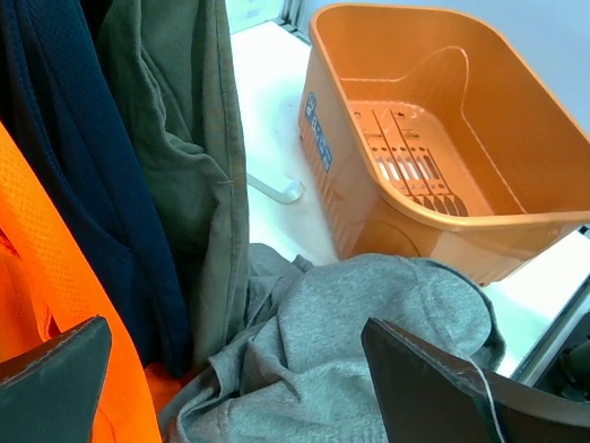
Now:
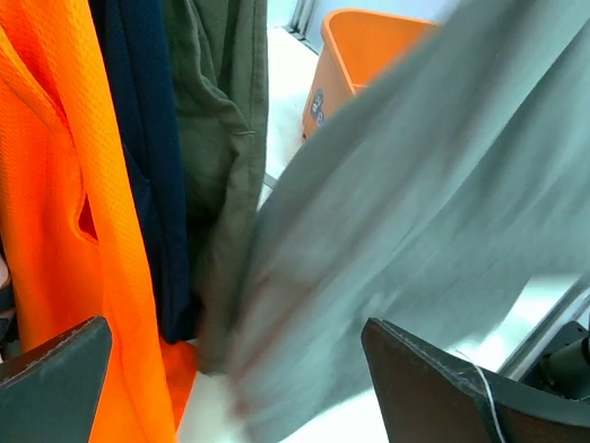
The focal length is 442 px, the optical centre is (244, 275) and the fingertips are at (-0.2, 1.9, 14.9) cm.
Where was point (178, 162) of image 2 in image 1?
[156, 227]
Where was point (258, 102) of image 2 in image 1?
[235, 153]
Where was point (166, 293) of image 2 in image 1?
[165, 337]
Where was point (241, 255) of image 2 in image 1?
[233, 296]
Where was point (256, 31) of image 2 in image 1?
[223, 85]
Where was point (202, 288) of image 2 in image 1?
[200, 326]
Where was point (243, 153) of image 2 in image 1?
[224, 201]
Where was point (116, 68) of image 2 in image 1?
[76, 163]
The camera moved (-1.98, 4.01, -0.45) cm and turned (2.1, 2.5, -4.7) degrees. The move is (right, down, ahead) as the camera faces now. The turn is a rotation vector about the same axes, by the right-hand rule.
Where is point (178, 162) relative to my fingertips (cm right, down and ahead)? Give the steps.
In image 1: (156, 227)
Lens distortion: small
Corrected for the turn = (156, 227) rotated by (-2.1, -2.5, 4.7) degrees = (140, 235)
Disparity in y = 235 - 162 = 73 px
Pixels from centre = 235 - 275 = -40 px
Depth = (focal length * move down - pixels from centre * move ahead) / disparity = (442 * 4.01 - (-40) * (-0.45)) / 73 = (1772.42 - 18) / 73 = 1754.42 / 73 = 24.0 cm
Right of the camera = (x - centre x) * depth / focal length = (178 - 244) * 24.0 / 442 = -3.6 cm
Down from the camera = (y - centre y) * depth / focal length = (162 - 275) * 24.0 / 442 = -6.1 cm
Offset = (right, down, depth) - fingertips = (-3.6, -6.1, 24.0) - (-0.2, 1.9, 14.9) = (-3.4, -8.0, 9.1) cm
If I closed now, would that point be between the fingertips? no
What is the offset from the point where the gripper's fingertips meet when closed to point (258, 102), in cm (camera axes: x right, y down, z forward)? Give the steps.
In image 1: (235, 153)
Lens distortion: small
Corrected for the turn = (235, 153) rotated by (-2.1, -2.5, 4.7) degrees = (225, 169)
Disparity in y = 169 - 102 = 67 px
Pixels from centre = 169 - 275 = -106 px
Depth = (focal length * move down - pixels from centre * move ahead) / disparity = (442 * 4.01 - (-106) * (-0.45)) / 67 = (1772.42 - 47.7) / 67 = 1724.72 / 67 = 25.7 cm
Right of the camera = (x - centre x) * depth / focal length = (258 - 244) * 25.7 / 442 = 0.8 cm
Down from the camera = (y - centre y) * depth / focal length = (102 - 275) * 25.7 / 442 = -10.1 cm
Offset = (right, down, depth) - fingertips = (0.8, -10.1, 25.7) - (-0.2, 1.9, 14.9) = (1.0, -12.0, 10.8) cm
If I closed now, would that point be between the fingertips? no
